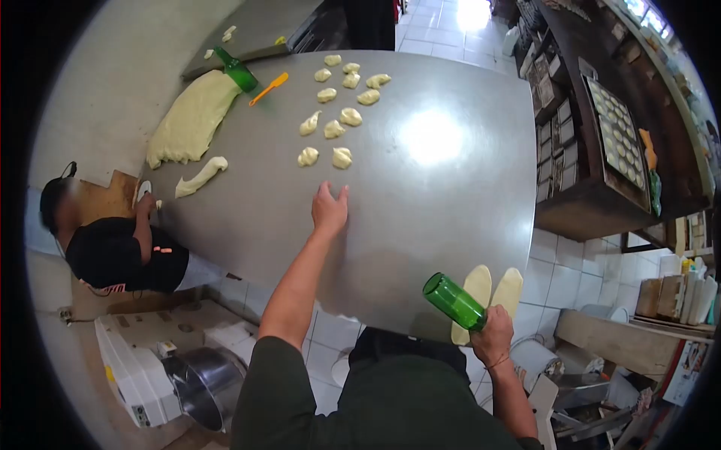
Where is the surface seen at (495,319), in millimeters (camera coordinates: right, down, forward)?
(234, 183, 395)

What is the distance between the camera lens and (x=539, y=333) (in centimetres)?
114.8

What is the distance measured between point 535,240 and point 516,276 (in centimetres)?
109.4

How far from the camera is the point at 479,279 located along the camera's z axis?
518 mm

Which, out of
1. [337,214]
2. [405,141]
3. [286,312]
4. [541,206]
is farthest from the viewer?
[541,206]

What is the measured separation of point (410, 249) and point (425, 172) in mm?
202

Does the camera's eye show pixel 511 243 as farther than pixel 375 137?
No

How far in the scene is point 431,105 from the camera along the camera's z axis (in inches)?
24.15

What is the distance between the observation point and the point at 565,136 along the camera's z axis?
875mm

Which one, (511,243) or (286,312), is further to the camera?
(511,243)

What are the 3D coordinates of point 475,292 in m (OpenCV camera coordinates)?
(0.237, 0.159, 0.518)

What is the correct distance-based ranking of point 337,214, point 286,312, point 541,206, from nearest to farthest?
1. point 286,312
2. point 337,214
3. point 541,206

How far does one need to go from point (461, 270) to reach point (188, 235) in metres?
1.06

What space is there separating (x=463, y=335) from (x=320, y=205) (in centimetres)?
46.4

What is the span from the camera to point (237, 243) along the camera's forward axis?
80.7 centimetres

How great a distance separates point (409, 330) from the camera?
0.56 m

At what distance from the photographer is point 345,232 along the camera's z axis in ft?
1.99

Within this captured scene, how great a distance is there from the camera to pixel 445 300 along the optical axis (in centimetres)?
40.1

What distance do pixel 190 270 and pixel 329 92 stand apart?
100.1 centimetres

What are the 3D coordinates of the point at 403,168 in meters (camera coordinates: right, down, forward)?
(0.062, -0.155, 0.589)

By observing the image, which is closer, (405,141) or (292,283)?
(292,283)

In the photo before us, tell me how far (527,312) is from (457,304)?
1.27 m

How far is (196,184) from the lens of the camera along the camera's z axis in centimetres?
66.8
